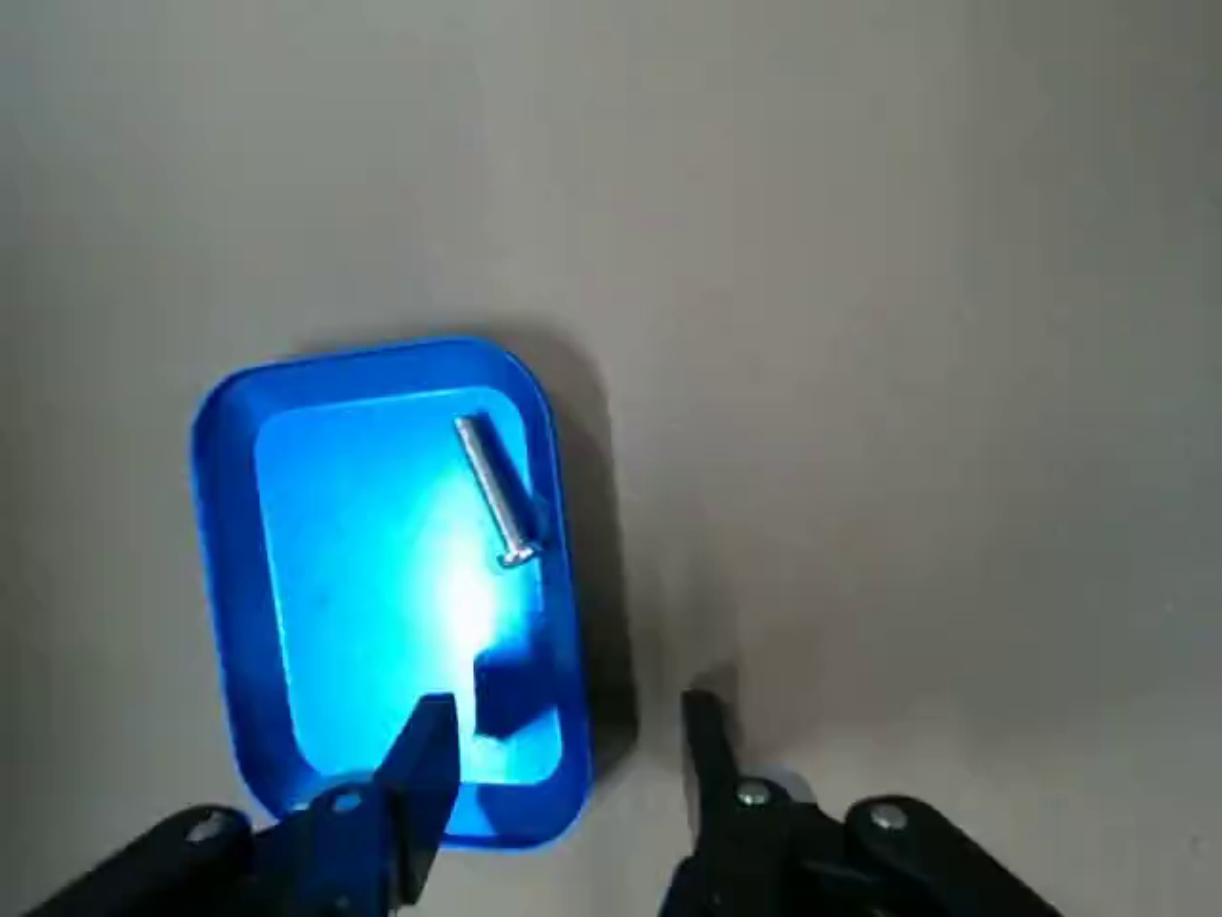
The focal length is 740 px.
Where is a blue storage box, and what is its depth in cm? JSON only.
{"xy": [358, 583], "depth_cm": 17.2}
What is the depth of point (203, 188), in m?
0.176
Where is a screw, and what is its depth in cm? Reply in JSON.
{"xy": [472, 430], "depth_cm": 15.6}
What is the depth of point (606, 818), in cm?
16.3
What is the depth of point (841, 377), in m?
0.141
